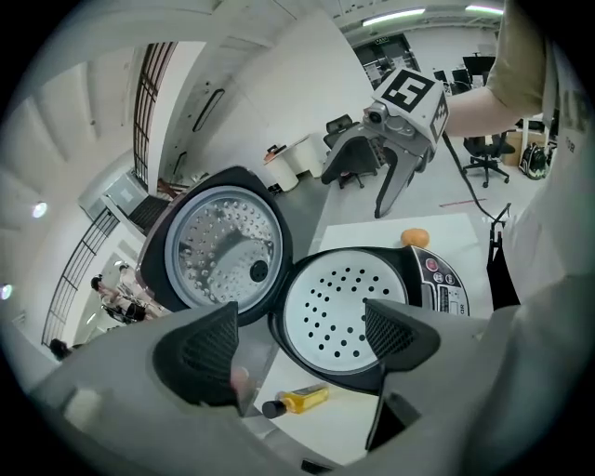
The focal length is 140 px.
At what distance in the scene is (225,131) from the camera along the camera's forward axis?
2.511 metres

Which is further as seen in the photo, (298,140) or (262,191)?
(298,140)

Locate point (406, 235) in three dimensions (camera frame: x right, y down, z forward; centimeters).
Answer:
(33.7, 0.6, 38.0)

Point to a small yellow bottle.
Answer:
(296,402)

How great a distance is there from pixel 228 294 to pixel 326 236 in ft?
1.679

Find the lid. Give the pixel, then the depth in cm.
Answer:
(229, 250), 22.8 cm

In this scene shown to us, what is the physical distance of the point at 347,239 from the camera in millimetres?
577

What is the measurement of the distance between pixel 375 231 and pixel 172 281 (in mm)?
609

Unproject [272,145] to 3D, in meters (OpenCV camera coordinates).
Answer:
(-0.547, -1.813, 2.570)

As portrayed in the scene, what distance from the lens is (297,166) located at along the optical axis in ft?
9.262

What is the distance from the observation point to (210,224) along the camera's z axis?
0.196 metres

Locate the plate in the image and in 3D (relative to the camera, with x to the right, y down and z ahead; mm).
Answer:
(350, 312), at (99, 156, 246)

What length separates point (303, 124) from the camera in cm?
210.2

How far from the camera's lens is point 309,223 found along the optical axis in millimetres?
1678

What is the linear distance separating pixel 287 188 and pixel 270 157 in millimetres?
706

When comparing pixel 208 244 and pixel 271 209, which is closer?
pixel 208 244

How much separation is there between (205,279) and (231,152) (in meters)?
3.722

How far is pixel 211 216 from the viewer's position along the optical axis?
0.643ft

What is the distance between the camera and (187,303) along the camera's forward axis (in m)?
0.155

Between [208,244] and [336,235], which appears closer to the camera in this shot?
[208,244]
